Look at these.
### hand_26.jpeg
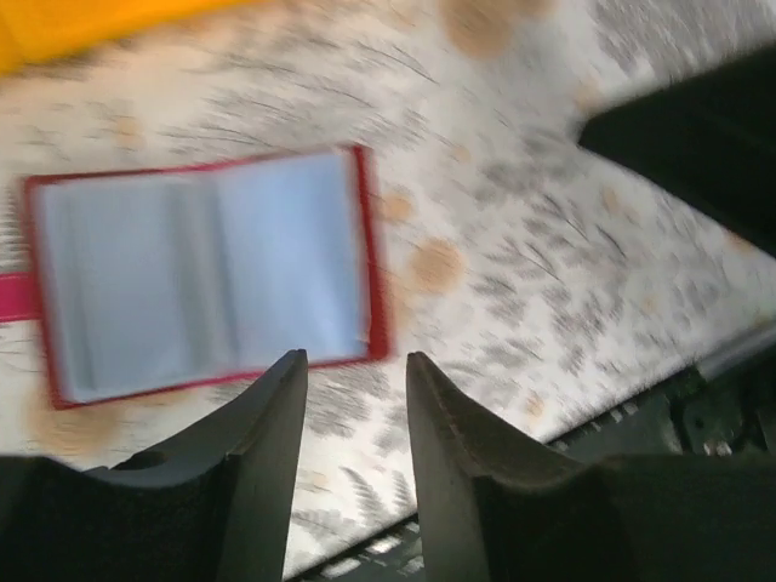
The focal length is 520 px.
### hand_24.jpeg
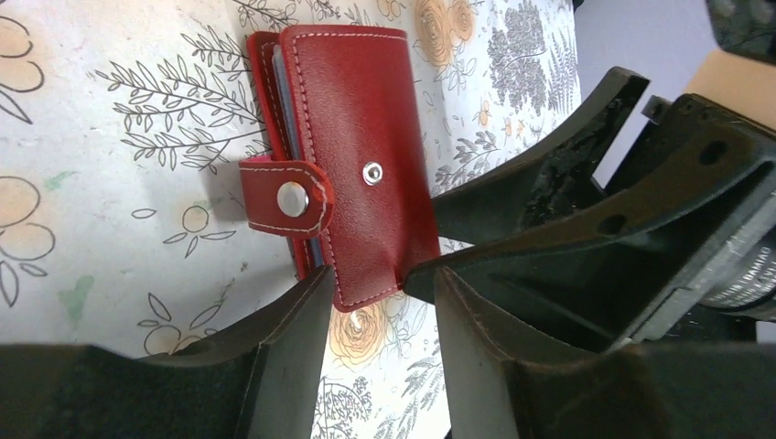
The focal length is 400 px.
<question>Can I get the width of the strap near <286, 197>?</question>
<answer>0.9 inches</answer>
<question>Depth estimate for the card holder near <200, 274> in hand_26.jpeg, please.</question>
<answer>9.3 inches</answer>
